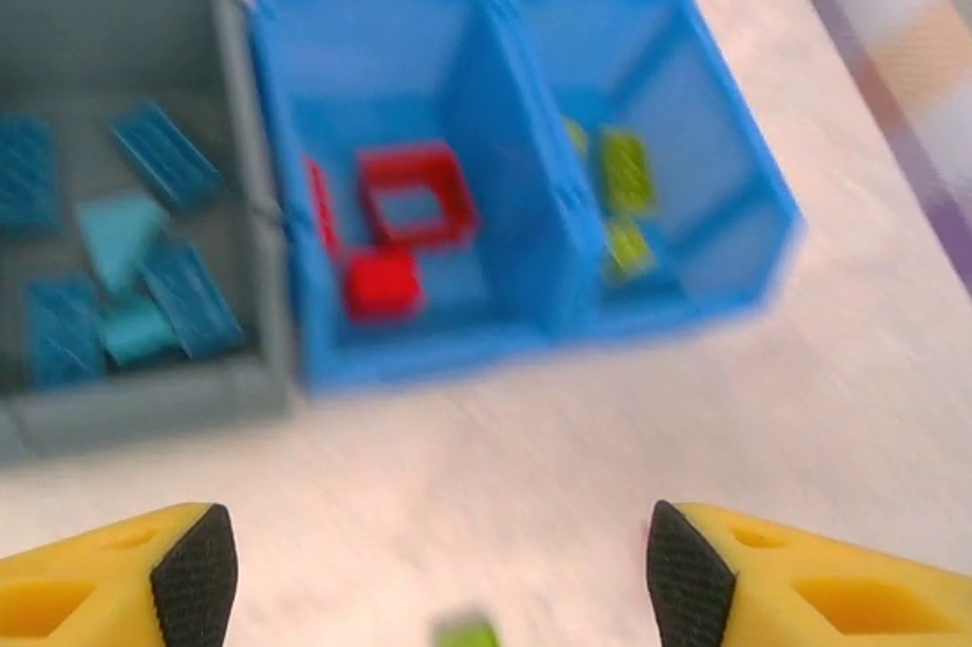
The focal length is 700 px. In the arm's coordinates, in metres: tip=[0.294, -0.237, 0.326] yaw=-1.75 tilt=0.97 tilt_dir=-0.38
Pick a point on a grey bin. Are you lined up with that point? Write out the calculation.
Grey bin: at (78, 406)
Spot straight below the gripper: (266, 616)
Offset right in the image ≈ -0.098 m
Offset up in the image ≈ 0.084 m
Image right, in the arm's axes = (cos(yaw), sin(yaw)) = (cos(-1.75), sin(-1.75)) = (-0.178, -0.984)
Image up, in the arm's axes = (-sin(yaw), cos(yaw)) = (0.984, -0.178)
Move = offset right × image right + offset up × image up = -0.098 × (-0.178, -0.984) + 0.084 × (0.984, -0.178) = (0.100, 0.081) m
New position = tip + move = (0.294, -0.237) + (0.100, 0.081) = (0.394, -0.156) m
Length of the move = √(0.100² + 0.081²) = 0.129 m
Lined up (within 0.02 m)? 0.129 ≥ 0.02, so no
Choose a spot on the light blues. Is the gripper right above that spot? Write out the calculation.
Light blues: at (131, 231)
Spot straight below the gripper: (266, 616)
Offset right in the image ≈ -0.097 m
Offset up in the image ≈ 0.190 m
Image right, in the arm's axes = (cos(yaw), sin(yaw)) = (cos(-1.75), sin(-1.75)) = (-0.178, -0.984)
Image up, in the arm's axes = (-sin(yaw), cos(yaw)) = (0.984, -0.178)
Move = offset right × image right + offset up × image up = -0.097 × (-0.178, -0.984) + 0.190 × (0.984, -0.178) = (0.204, 0.062) m
New position = tip + move = (0.294, -0.237) + (0.204, 0.062) = (0.498, -0.175) m
Length of the move = √(0.204² + 0.062²) = 0.213 m
Lined up (within 0.02 m)? 0.213 ≥ 0.02, so no
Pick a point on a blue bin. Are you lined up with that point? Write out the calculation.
Blue bin: at (463, 356)
Spot straight below the gripper: (266, 616)
Offset right in the image ≈ 0.087 m
Offset up in the image ≈ 0.129 m
Image right, in the arm's axes = (cos(yaw), sin(yaw)) = (cos(-1.75), sin(-1.75)) = (-0.178, -0.984)
Image up, in the arm's axes = (-sin(yaw), cos(yaw)) = (0.984, -0.178)
Move = offset right × image right + offset up × image up = 0.087 × (-0.178, -0.984) + 0.129 × (0.984, -0.178) = (0.111, -0.109) m
New position = tip + move = (0.294, -0.237) + (0.111, -0.109) = (0.405, -0.346) m
Length of the move = √(0.111² + (-0.109)²) = 0.156 m
Lined up (within 0.02 m)? 0.156 ≥ 0.02, so no
